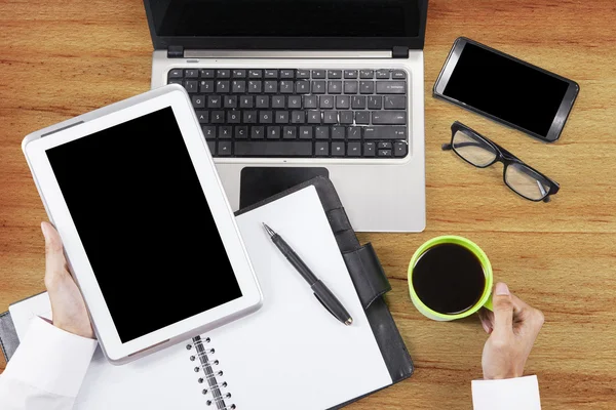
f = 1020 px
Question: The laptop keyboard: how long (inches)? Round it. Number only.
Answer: 11

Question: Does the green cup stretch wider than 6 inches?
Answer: No

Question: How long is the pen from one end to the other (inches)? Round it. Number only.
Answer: 6

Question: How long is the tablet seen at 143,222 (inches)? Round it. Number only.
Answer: 10

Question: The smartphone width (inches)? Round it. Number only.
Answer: 3

